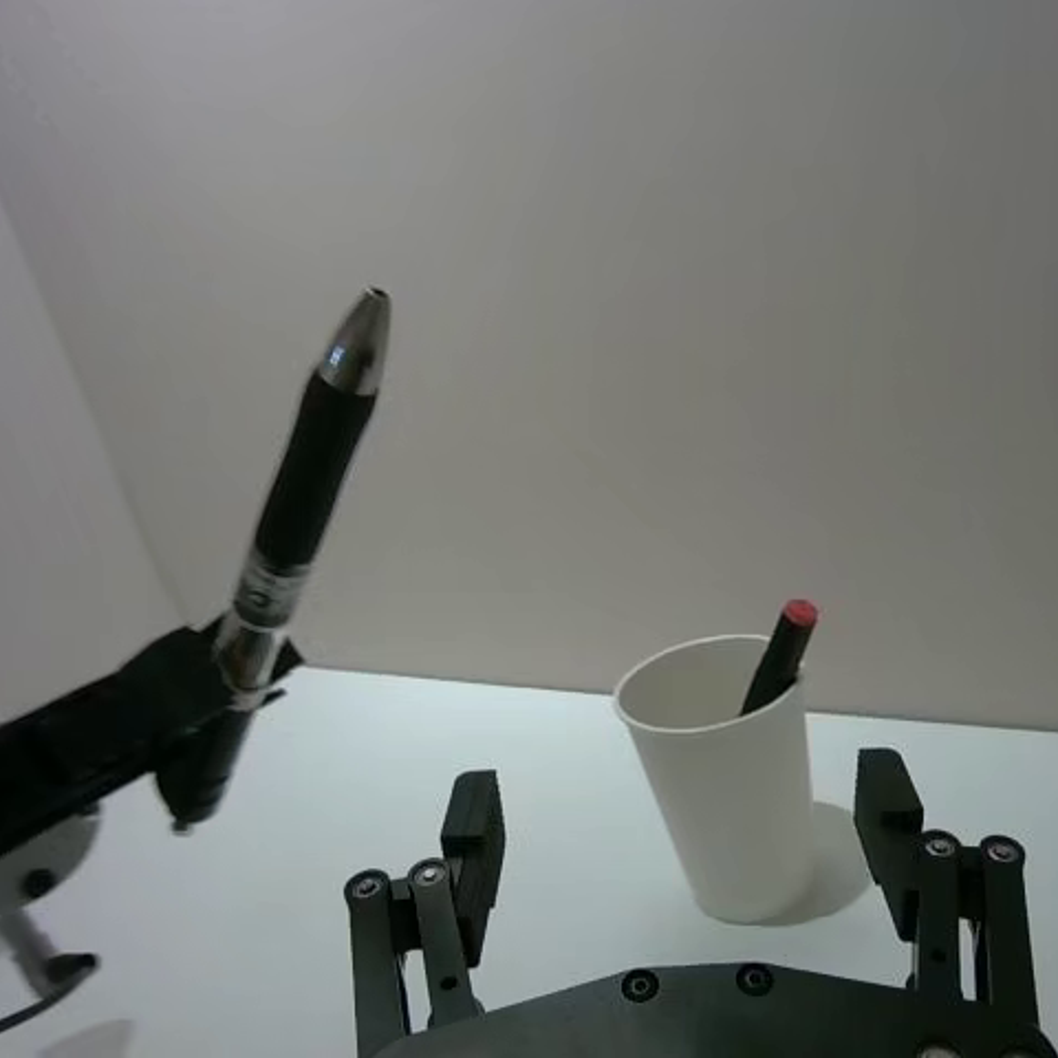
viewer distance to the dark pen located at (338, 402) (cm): 14
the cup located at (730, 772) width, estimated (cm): 7
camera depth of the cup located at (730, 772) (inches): 14
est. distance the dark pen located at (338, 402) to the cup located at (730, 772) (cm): 26
